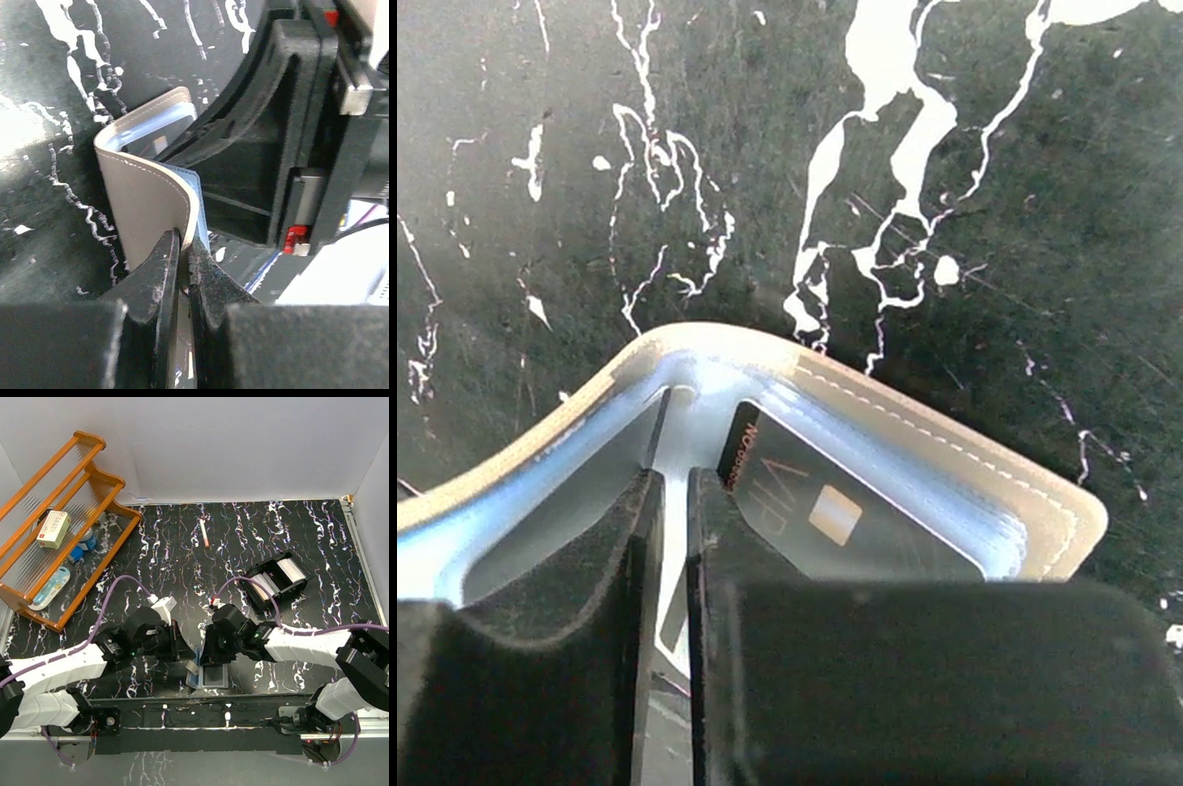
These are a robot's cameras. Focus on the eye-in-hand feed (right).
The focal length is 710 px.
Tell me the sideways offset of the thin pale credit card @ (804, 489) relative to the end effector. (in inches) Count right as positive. +1.0
